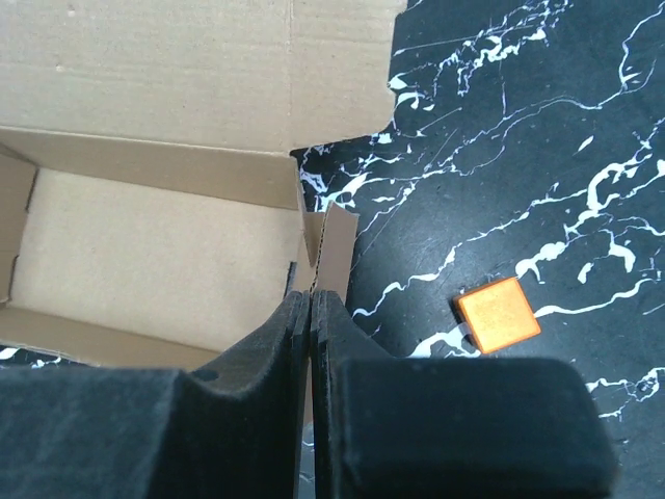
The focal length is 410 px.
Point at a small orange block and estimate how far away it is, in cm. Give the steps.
Location: (497, 312)
Endpoints: (484, 286), (512, 344)
Apparent span = sqrt((512 - 484)^2 + (344 - 286)^2) = 64 px
True span ≈ 2.9 cm
Depth = focal length * true span / apparent span = 410 * 2.9 / 64 = 18.6 cm
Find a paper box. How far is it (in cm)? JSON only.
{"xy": [156, 114], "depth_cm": 18.6}
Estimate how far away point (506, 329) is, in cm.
18.9
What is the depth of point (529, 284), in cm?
21.6
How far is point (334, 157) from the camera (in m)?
0.242
